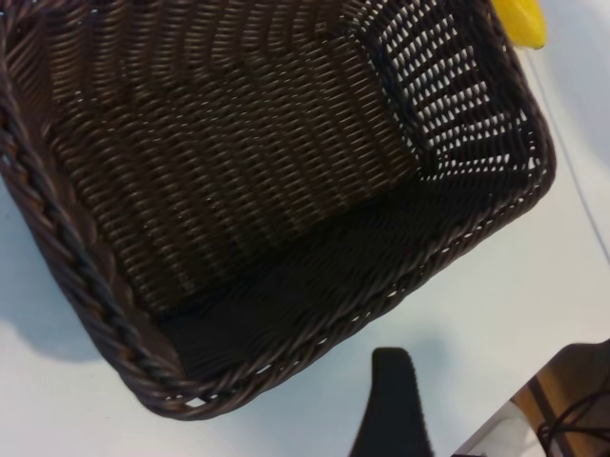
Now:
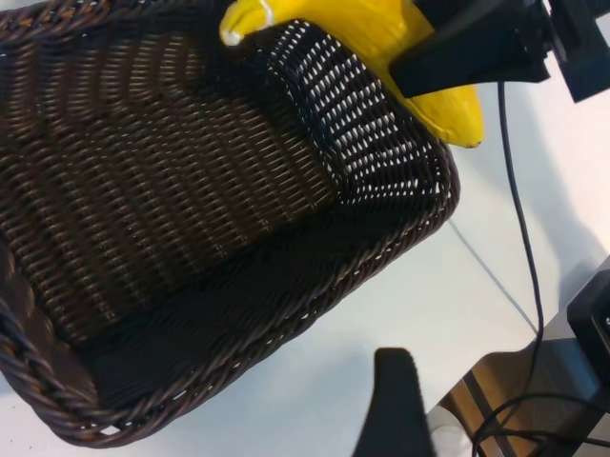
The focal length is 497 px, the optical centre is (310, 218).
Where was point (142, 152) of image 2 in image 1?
[222, 121]
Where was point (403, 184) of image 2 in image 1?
[492, 159]
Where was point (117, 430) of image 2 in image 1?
[203, 403]
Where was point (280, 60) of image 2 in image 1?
[363, 27]
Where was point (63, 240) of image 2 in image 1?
[144, 208]
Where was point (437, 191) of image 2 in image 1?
[532, 167]
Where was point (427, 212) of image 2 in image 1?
[521, 189]
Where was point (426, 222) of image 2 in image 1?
[519, 199]
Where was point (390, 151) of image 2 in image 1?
[479, 124]
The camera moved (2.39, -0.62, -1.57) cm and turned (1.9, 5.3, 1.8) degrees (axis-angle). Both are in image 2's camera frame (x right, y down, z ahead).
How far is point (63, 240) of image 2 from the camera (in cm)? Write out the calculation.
Same point in image 1: (144, 208)
Lens distortion: small
Without the rotation = (144, 208) rotated by (-1.9, -5.3, -1.8) degrees = (91, 231)
Parallax in x = 91 - 63 = 28 px
Pixels from centre = 91 - 310 = -219 px
Depth = (focal length × move right - pixels from centre × move ahead) / parallax = (497 × 2.39 - (-219) × (-1.57)) / 28 = (1187.83 - 343.83) / 28 = 844 / 28 = 30.1 cm
